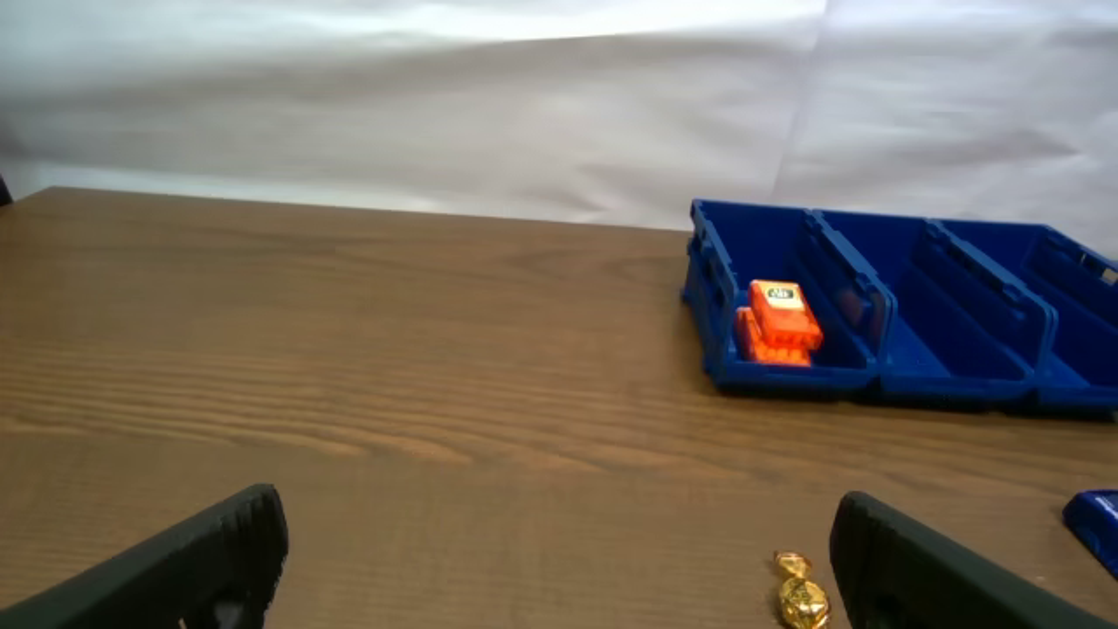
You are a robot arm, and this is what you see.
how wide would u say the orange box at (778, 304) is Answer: 4.0 centimeters
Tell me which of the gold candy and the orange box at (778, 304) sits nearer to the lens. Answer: The gold candy
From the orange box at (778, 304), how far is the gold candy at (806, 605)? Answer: 21.0 centimeters
